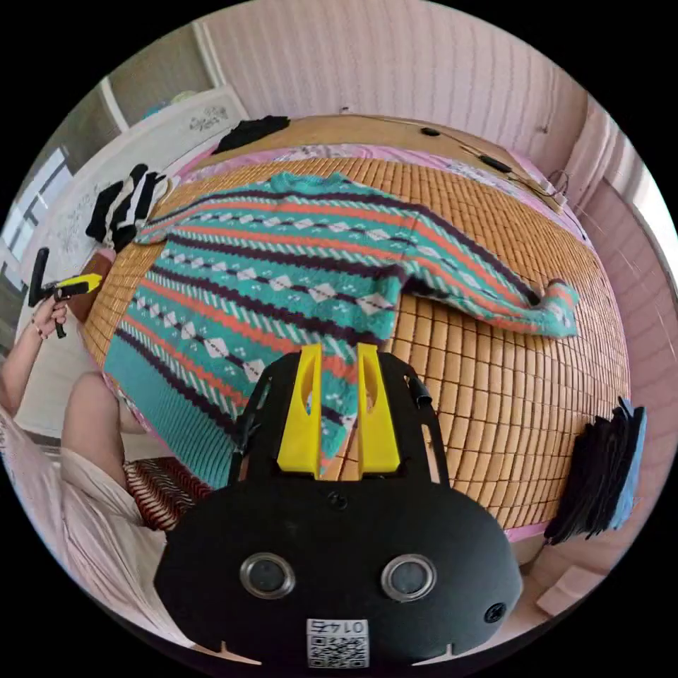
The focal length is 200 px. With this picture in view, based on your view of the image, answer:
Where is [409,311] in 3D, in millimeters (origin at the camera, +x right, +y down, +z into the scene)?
(108, -56, 295)

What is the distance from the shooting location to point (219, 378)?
0.269 meters

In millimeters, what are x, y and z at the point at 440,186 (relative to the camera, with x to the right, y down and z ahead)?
(293, -471, 422)

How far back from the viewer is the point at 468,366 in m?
0.260

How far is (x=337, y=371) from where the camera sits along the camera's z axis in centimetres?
25.5

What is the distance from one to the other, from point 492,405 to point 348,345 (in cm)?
23.6

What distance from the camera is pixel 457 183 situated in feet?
1.414

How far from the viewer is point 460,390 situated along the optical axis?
0.824 ft

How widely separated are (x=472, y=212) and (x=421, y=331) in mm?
407

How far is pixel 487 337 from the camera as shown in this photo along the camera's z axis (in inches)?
10.68

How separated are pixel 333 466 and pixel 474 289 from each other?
347 mm

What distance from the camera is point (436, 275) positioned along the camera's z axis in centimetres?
28.0

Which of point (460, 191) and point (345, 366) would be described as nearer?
point (345, 366)

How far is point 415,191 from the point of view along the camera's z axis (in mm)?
409

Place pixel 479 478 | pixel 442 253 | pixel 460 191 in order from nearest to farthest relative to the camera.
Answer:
pixel 479 478 < pixel 442 253 < pixel 460 191

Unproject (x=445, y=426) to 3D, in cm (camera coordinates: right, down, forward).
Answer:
(14.4, 10.9, 23.7)

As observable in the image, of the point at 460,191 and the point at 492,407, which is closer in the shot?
the point at 492,407

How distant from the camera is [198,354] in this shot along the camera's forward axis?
0.937 ft

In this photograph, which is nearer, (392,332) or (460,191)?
(392,332)

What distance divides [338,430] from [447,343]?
20.0cm

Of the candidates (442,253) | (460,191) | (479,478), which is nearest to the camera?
(479,478)

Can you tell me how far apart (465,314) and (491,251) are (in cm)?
20.2

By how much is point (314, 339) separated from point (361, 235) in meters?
0.216
